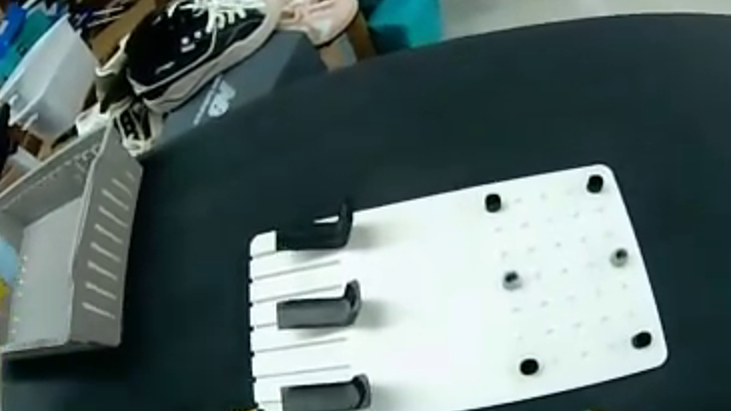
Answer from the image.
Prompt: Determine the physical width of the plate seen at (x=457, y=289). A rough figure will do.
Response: 16 cm

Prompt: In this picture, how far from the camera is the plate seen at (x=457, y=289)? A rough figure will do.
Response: 29 cm

